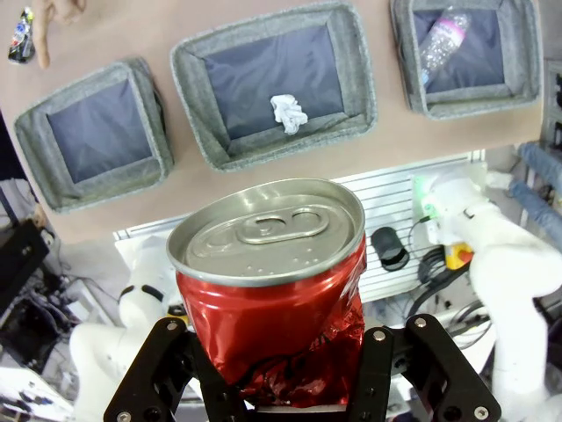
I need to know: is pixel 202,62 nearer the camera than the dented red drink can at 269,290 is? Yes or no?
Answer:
no
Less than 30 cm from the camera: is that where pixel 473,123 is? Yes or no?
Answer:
no
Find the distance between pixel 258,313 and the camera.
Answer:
8.9 cm
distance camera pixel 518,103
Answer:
46.4 cm
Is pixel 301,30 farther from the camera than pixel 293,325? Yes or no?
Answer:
yes
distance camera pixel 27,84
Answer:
45.8 cm
